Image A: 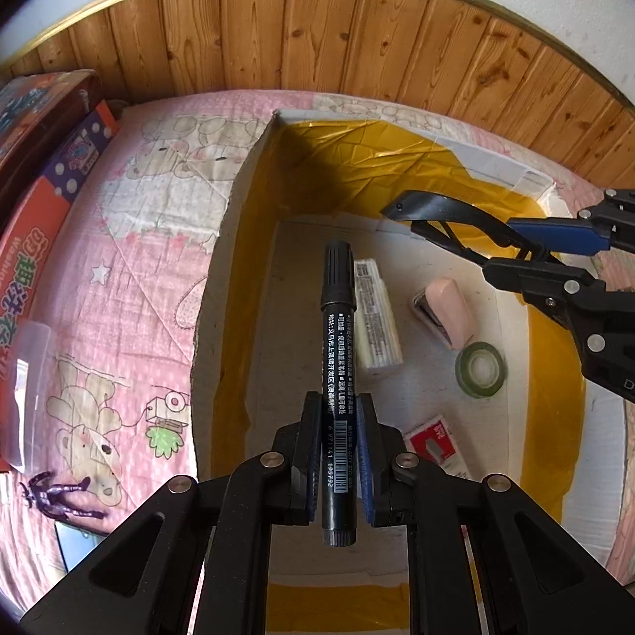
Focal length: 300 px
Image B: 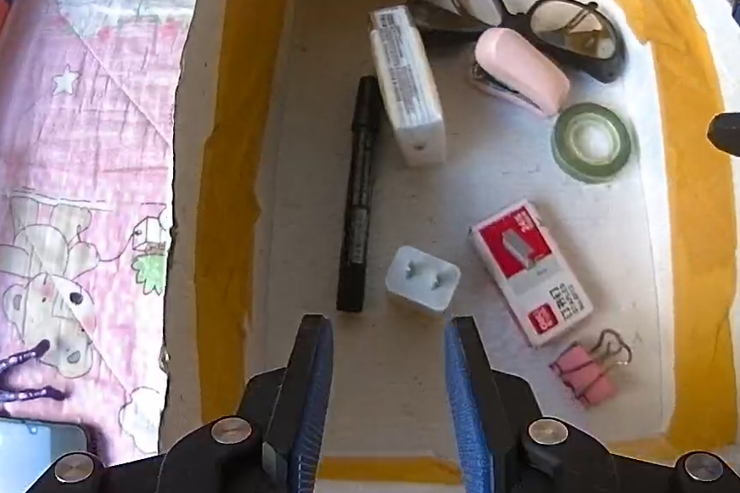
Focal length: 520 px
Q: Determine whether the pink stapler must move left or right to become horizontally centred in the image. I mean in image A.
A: left
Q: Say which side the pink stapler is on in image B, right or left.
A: right
